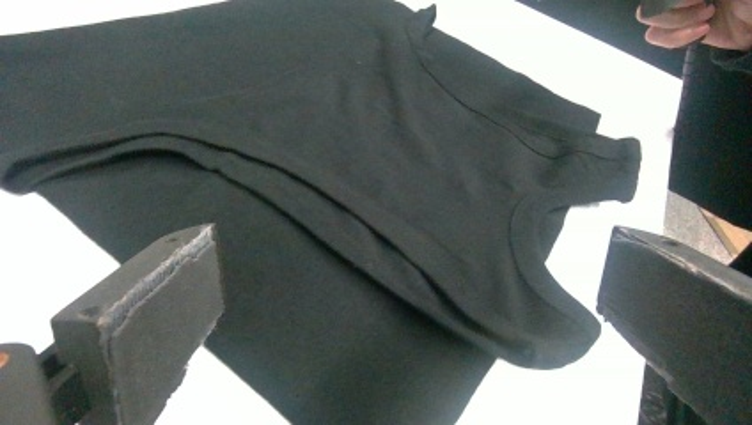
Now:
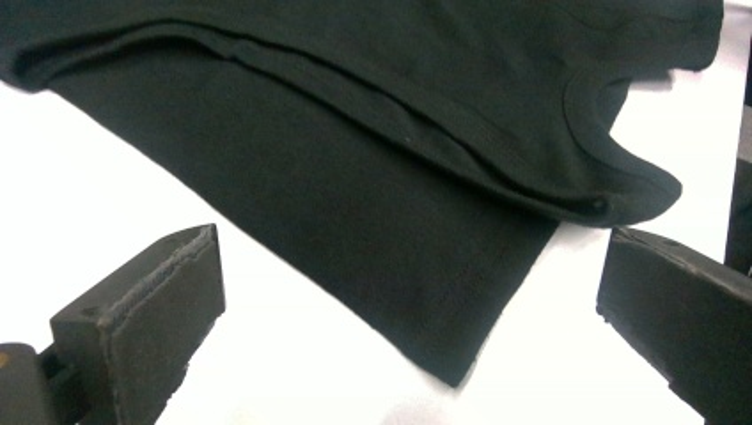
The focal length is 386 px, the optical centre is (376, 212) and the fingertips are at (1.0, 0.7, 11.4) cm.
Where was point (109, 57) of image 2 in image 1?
[98, 164]
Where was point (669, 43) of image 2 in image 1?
[601, 178]
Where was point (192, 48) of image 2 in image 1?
[178, 158]
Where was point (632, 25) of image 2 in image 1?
[571, 158]
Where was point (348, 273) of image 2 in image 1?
[301, 394]
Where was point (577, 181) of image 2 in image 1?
[515, 313]
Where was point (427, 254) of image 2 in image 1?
[379, 380]
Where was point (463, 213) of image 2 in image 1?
[415, 339]
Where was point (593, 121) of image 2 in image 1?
[534, 250]
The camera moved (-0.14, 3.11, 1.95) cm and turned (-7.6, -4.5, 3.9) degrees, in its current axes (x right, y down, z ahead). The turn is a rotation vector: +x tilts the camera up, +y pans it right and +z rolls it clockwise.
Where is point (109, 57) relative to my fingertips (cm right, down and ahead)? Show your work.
In image 1: (98, 164)
Lens distortion: small
Without the rotation = (98, 164) rotated by (7.6, 4.5, -3.9) degrees = (132, 132)
Shift in y = 132 - 57 = 75 px
Pixels from centre = 132 - 212 = -80 px
Depth = (focal length · move down - pixels from centre · move ahead) / shift = (386 · 3.11 - (-80) · 1.95) / 75 = (1200.46 - (-156)) / 75 = 1356.46 / 75 = 18.1 cm
Right of the camera ≈ -12.7 cm
Down from the camera ≈ -7.4 cm
Offset = (right, down, depth) - fingertips = (-12.7, -7.4, 18.1) - (1.0, 0.7, 11.4) = (-13.7, -8.1, 6.7) cm
Would closing now pinch that exact spot? no
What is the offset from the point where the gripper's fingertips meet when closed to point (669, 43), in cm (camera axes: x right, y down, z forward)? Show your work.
In image 1: (601, 178)
Lens distortion: small
Without the rotation = (601, 178) rotated by (7.6, 4.5, -3.9) degrees = (645, 105)
Shift in y = 105 - 43 = 62 px
Pixels from centre = 105 - 212 = -107 px
Depth = (focal length · move down - pixels from centre · move ahead) / shift = (386 · 3.11 - (-107) · 1.95) / 62 = (1200.46 - (-208.65)) / 62 = 1409.11 / 62 = 22.7 cm
Right of the camera ≈ 17.4 cm
Down from the camera ≈ -10.1 cm
Offset = (right, down, depth) - fingertips = (17.4, -10.1, 22.7) - (1.0, 0.7, 11.4) = (16.4, -10.8, 11.3) cm
Would closing now pinch that exact spot? no
